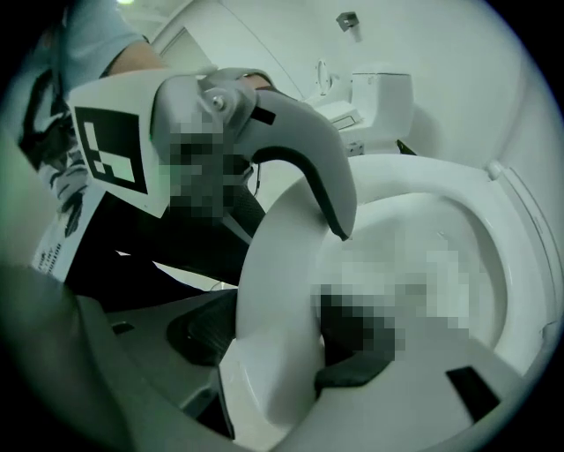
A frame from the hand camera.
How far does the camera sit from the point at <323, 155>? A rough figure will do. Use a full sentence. The point at <323, 155> is at a depth of 2 in.
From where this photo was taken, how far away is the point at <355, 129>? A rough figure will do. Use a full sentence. The point at <355, 129> sits 20 in from the camera.
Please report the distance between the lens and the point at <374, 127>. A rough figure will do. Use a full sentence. The point at <374, 127> appears at a camera distance of 18 in.
